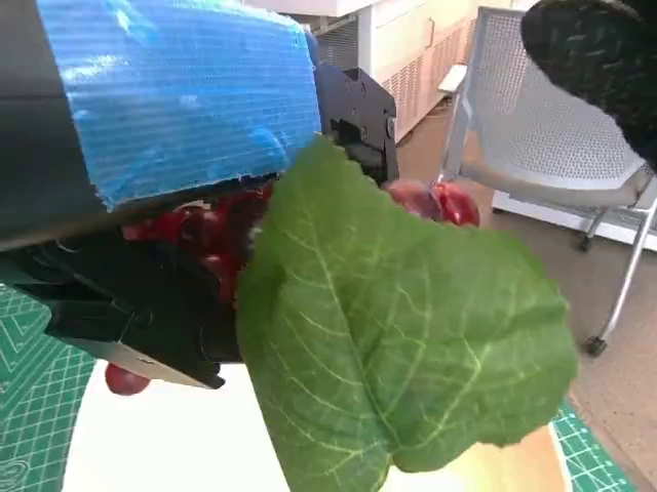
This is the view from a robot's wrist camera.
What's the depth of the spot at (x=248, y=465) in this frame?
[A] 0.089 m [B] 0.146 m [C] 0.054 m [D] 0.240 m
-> D
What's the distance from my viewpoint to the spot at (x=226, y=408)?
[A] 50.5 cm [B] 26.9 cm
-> B
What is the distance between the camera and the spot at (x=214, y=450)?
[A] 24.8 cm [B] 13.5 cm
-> A
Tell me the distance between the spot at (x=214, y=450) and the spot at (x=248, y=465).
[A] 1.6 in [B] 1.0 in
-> B
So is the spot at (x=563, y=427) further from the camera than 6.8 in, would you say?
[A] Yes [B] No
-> A
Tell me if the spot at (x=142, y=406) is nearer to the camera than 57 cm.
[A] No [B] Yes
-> B
